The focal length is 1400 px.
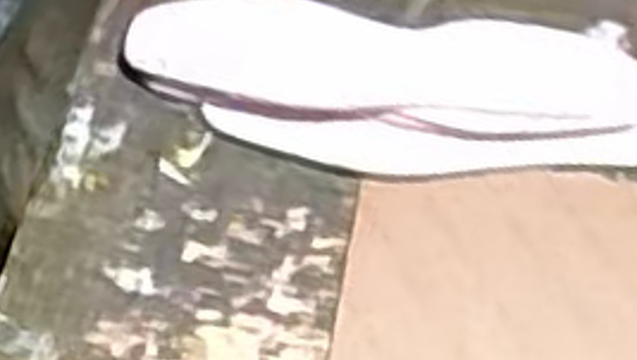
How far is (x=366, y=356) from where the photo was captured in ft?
2.054

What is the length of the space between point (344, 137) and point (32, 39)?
852 mm

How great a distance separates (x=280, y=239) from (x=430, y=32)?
0.144m

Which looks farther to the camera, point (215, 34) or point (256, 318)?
point (215, 34)

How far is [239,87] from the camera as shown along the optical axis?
0.694 meters

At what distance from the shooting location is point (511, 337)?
638 mm

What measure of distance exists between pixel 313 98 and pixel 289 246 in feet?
0.267

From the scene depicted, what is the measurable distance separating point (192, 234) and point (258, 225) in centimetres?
3.2

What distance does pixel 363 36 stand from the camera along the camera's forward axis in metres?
0.718

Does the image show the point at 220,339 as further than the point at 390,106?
No

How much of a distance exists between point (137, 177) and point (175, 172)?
1.9 cm

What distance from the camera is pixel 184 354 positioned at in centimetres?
61.7

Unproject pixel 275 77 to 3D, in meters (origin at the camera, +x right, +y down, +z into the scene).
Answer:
(-0.021, -0.051, 0.698)

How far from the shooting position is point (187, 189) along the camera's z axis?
671 millimetres

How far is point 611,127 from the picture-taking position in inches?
27.78

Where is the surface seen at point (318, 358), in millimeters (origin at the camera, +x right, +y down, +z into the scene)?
(0, 80, 622)

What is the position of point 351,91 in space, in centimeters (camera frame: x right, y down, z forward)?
(1.6, -4.3, 69.8)

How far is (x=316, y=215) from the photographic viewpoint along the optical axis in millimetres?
667

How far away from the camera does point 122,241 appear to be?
0.649m

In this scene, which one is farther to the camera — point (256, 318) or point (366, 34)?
point (366, 34)

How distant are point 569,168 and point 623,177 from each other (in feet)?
0.089
